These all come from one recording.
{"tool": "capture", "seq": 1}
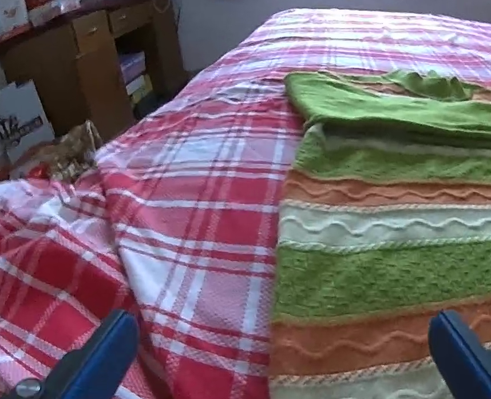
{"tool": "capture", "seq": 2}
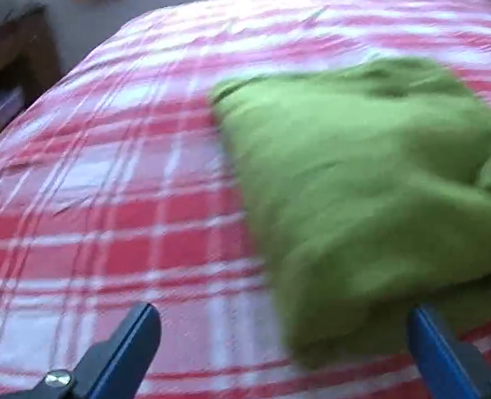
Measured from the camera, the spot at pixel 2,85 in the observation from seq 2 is 167 cm away.
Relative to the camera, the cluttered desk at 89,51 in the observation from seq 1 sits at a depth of 144 cm.
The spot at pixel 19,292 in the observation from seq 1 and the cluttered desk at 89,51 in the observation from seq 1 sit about 155 cm from each other.
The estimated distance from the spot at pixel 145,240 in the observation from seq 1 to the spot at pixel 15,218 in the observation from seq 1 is 16 cm.
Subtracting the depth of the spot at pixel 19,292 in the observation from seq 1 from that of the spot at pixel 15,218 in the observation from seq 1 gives 8 cm.
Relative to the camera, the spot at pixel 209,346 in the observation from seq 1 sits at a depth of 19 cm.
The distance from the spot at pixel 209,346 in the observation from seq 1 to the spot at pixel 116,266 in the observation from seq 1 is 9 cm.
